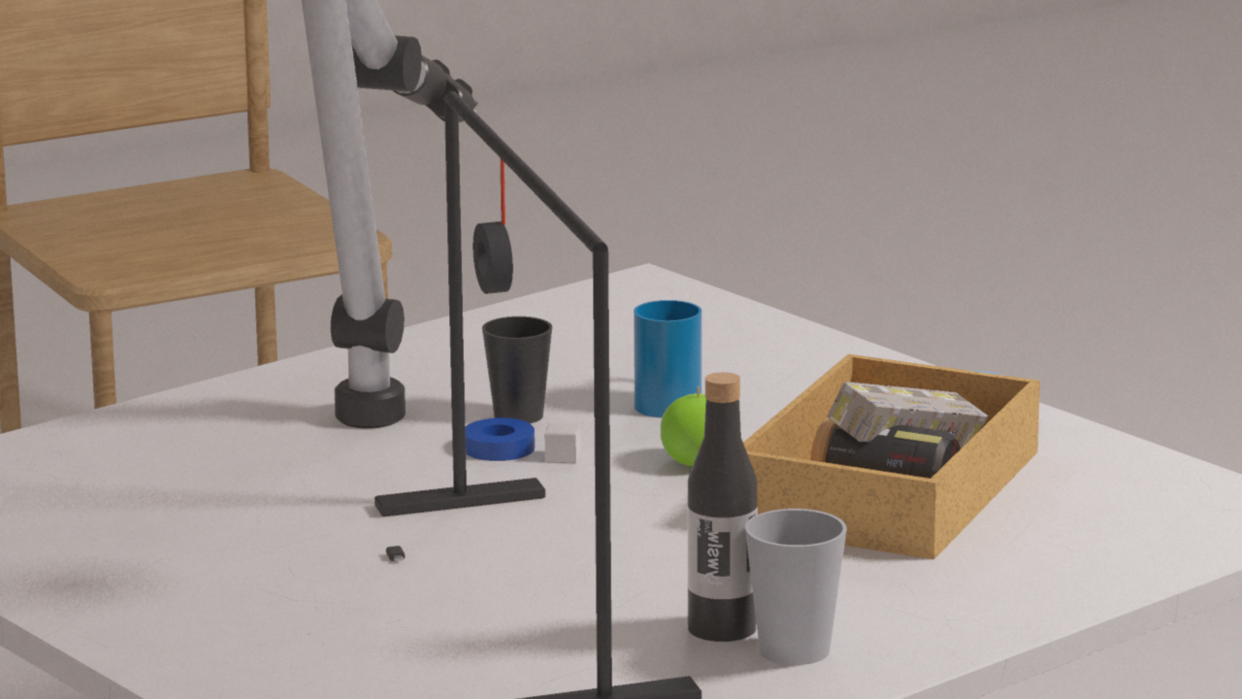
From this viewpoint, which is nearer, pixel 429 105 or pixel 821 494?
pixel 821 494

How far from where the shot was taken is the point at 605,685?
3016 millimetres

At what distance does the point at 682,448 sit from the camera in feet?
11.55

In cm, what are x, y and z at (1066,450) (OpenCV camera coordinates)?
(43.8, 10.0, 358.6)

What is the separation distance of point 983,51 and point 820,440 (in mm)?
4119

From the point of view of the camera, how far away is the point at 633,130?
6.92m

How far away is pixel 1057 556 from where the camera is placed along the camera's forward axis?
10.925 ft

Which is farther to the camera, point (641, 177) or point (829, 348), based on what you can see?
point (641, 177)

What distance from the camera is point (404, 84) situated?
3.58 meters

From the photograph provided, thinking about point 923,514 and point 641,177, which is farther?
point 641,177

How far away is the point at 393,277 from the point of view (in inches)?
239.37

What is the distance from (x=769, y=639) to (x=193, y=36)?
207.6 cm

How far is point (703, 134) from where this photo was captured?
6.89 m

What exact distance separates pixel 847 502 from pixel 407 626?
435 millimetres

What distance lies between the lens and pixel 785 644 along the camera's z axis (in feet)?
10.17

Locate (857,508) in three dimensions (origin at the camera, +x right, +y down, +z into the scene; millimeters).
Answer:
(216, 145, 3342)

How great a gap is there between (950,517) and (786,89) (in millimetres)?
3895
